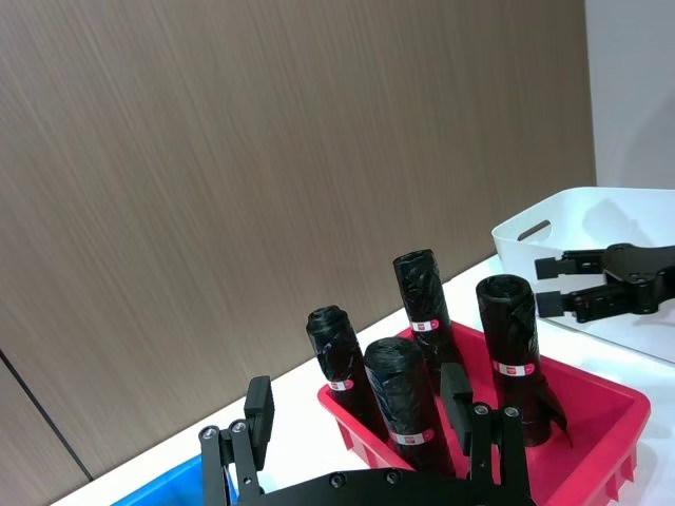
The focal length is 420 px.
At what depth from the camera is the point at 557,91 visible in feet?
2.453

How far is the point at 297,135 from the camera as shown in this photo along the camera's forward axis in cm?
54.7

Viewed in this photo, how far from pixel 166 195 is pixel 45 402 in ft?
0.889

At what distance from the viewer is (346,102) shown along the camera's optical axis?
57.0cm

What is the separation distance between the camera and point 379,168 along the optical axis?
61.3 cm

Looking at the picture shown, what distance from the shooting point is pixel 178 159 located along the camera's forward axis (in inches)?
19.21

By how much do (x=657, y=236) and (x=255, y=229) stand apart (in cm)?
53.5

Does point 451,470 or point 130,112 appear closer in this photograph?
point 451,470

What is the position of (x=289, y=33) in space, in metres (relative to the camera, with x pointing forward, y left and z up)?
(0.517, 0.063, 0.267)

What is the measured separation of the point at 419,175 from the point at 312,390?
355 millimetres

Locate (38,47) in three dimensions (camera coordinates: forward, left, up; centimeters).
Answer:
(41.1, 30.1, 19.8)

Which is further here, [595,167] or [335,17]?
[595,167]

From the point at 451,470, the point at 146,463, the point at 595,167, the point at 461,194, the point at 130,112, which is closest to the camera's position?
the point at 451,470

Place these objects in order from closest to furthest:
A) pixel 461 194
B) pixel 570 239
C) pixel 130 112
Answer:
pixel 130 112, pixel 570 239, pixel 461 194

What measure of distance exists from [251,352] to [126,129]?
1.054ft

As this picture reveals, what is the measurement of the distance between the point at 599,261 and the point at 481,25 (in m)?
0.463

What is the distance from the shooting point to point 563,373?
1.175 ft

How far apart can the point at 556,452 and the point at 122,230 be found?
495 millimetres

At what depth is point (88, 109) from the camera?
0.439 m

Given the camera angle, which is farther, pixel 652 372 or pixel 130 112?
pixel 130 112

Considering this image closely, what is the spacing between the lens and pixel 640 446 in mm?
350

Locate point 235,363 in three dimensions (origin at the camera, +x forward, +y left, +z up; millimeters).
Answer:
(565, 142, -159)

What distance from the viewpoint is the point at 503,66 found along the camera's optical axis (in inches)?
26.80
